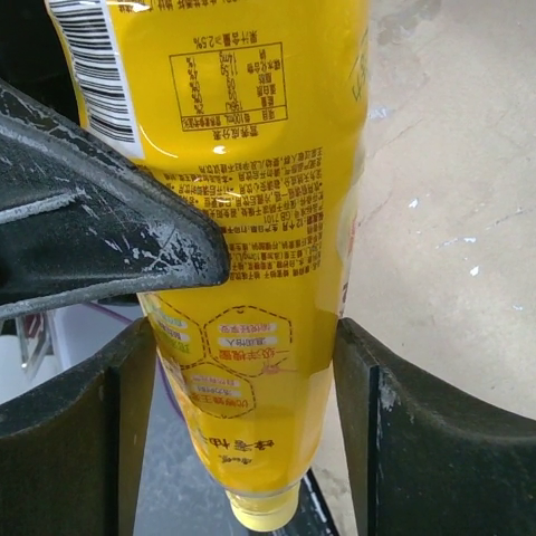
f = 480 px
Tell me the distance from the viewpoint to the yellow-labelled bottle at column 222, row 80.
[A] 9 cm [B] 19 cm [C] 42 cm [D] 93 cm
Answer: A
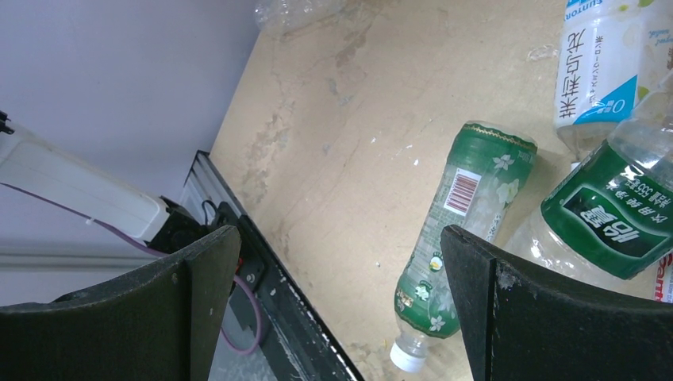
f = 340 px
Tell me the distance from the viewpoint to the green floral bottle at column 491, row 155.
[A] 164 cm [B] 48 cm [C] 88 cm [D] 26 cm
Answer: D
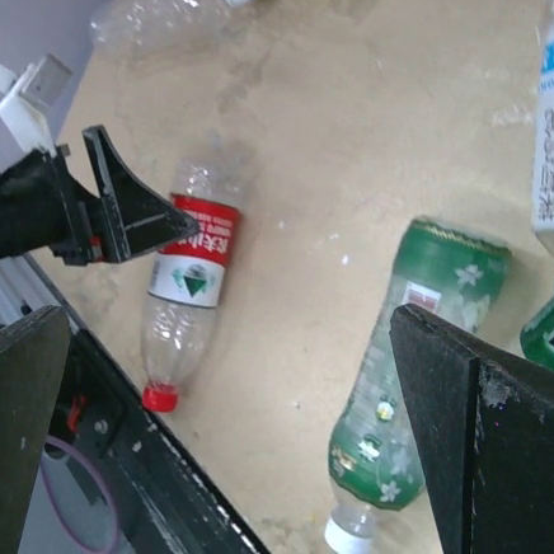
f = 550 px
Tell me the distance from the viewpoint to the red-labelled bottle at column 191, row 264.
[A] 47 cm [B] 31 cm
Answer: A
